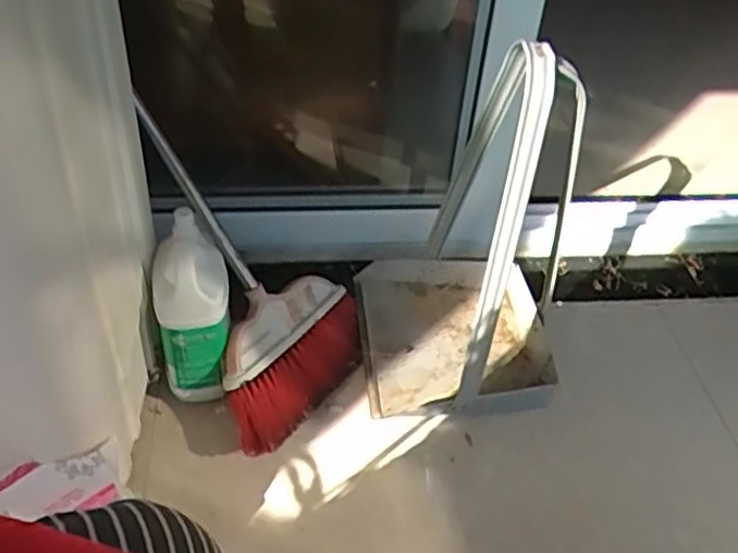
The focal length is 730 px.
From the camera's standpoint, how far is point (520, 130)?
777mm

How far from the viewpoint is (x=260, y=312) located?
3.225ft

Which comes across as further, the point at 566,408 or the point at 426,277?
the point at 426,277

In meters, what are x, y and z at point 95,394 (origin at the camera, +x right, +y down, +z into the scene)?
(-0.272, 0.117, 0.721)

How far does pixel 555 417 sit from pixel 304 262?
495 mm

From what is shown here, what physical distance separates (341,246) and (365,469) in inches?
16.50

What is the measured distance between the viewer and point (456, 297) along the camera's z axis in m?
1.20

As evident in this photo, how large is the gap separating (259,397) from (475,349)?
286mm

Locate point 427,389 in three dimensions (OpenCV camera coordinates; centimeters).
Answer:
(8.4, 16.3, 104.7)

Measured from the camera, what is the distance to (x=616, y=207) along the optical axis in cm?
136.0

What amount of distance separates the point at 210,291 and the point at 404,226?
430 mm

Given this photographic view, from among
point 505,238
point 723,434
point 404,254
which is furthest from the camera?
point 404,254

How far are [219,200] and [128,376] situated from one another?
44.6 cm

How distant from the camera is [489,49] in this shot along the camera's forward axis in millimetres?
1038

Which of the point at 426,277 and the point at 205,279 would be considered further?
the point at 426,277

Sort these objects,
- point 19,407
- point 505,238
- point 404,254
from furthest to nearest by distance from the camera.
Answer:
point 404,254
point 505,238
point 19,407

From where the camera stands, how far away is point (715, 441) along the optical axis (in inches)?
40.19

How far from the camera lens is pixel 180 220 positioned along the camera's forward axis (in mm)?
950

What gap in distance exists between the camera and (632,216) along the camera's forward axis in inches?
53.27

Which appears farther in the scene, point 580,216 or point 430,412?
point 580,216

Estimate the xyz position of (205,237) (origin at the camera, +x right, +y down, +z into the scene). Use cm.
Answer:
(-22.3, -5.3, 98.6)

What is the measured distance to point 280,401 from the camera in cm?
96.3

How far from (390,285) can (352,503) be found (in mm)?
385
